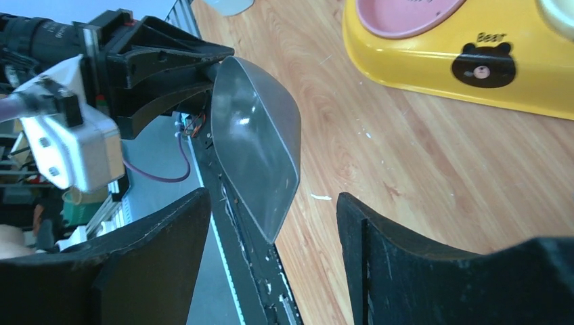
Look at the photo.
Exercise: find the lateral displacement from the fingertips to the pink bowl at (395, 19).
right 13.2 cm
How far in the gripper's pointing direction does the yellow double-bowl feeder at (477, 51) lie beyond the fingertips?
15.7 cm
Sideways, where's the yellow double-bowl feeder at (477, 51) compared to the fingertips?
right 17.7 cm
How much approach distance remains between the fingertips and the pink bowl at (395, 19)?
25.3 cm
